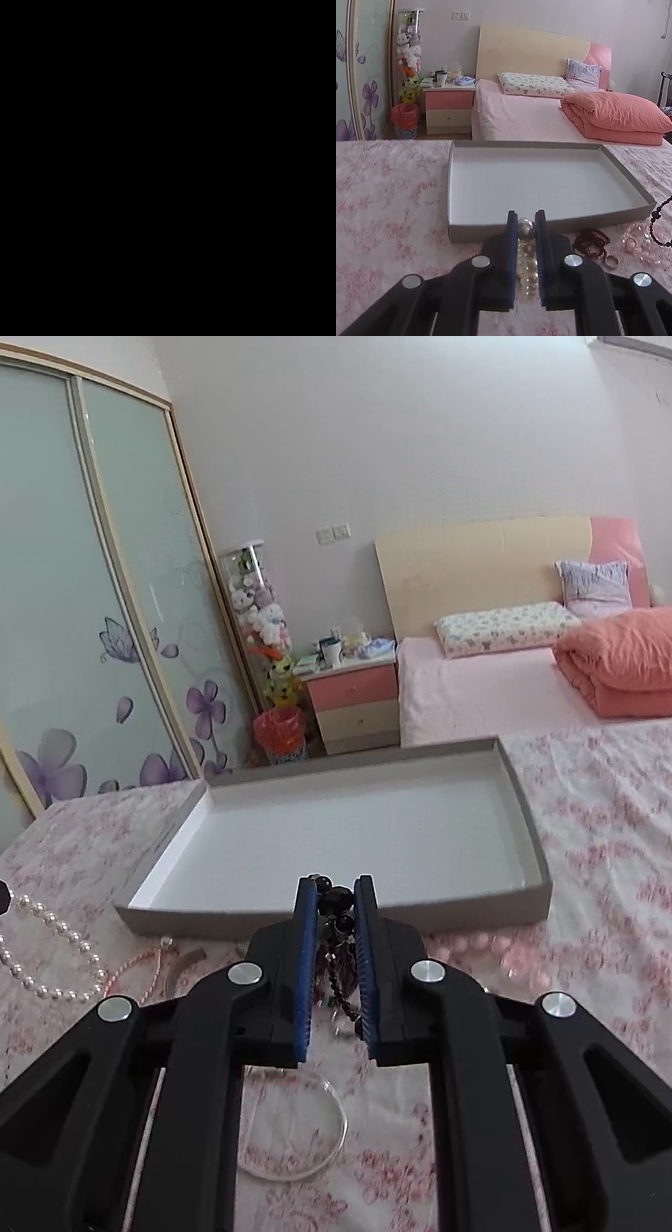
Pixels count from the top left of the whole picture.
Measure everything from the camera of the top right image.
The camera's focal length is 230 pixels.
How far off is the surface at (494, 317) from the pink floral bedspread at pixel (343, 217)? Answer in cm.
25 centimetres

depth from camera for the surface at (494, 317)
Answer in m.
0.19 metres

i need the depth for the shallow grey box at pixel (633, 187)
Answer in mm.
373 millimetres

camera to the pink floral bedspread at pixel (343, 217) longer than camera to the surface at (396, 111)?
Nope

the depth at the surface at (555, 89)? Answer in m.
1.85 metres

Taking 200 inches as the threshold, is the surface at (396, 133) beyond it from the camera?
Nope

